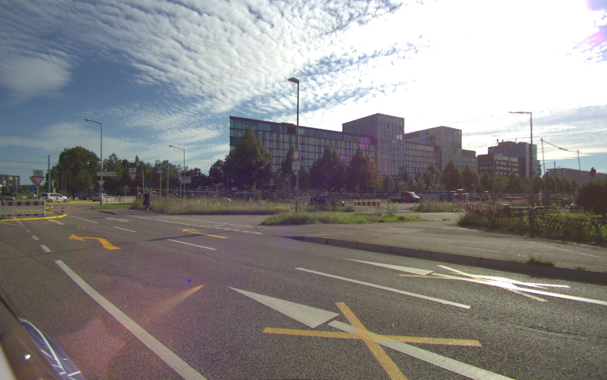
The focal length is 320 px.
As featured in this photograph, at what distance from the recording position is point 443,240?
9006 mm

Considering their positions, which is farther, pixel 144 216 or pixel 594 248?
pixel 144 216

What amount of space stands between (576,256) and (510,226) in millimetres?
6355

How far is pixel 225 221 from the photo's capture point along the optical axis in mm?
20166

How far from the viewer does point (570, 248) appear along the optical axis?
297 inches

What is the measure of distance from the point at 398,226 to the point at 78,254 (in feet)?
39.7

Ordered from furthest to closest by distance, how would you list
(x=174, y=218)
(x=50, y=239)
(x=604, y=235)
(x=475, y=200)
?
1. (x=475, y=200)
2. (x=174, y=218)
3. (x=50, y=239)
4. (x=604, y=235)

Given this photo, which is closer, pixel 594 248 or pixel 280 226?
pixel 594 248

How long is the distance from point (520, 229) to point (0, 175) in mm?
34440

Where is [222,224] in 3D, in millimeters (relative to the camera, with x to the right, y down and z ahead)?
(-4134, 1898, 17104)

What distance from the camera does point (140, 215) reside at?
24459 mm

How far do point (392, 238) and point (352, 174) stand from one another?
68.2 m

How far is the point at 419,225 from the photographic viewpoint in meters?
15.7

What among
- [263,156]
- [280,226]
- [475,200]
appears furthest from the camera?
[263,156]

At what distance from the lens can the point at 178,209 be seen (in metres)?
25.7

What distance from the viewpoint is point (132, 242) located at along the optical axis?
9619 mm

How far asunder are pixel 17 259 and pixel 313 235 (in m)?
7.45

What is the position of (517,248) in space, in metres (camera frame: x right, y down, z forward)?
(5.17, 1.37, 7.46)

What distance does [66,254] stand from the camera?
7696 millimetres

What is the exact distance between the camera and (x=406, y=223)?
57.1 ft

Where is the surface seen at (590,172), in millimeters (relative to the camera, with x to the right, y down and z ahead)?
(21407, -1196, 23125)

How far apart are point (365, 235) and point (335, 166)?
60.6 metres

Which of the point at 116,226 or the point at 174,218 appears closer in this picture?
the point at 116,226
